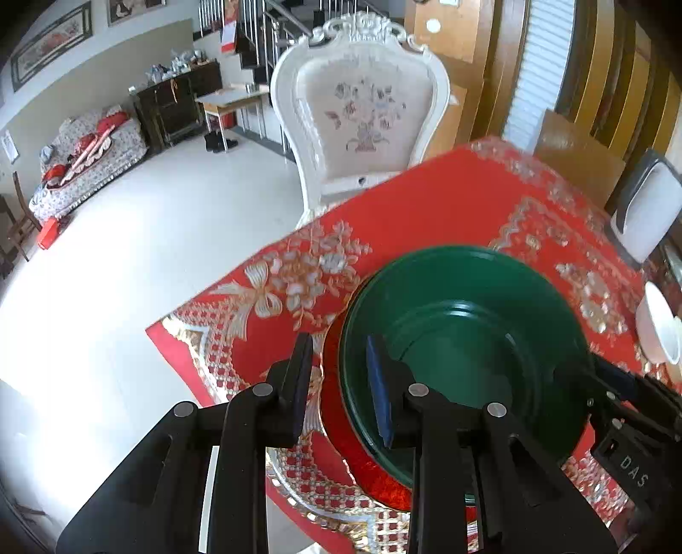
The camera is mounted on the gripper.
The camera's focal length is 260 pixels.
What's the camera depth reading for the surface at (308, 70)? Report lengths in cm. Number only.
46.3

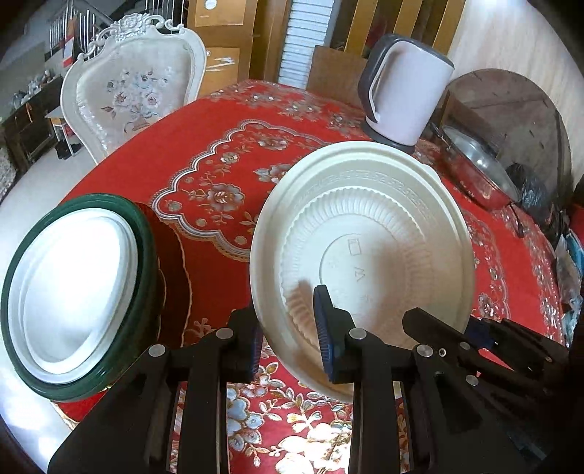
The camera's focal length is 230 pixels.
What's the camera depth reading for the surface at (300, 63)? Report lengths in cm. Number only.
79.9

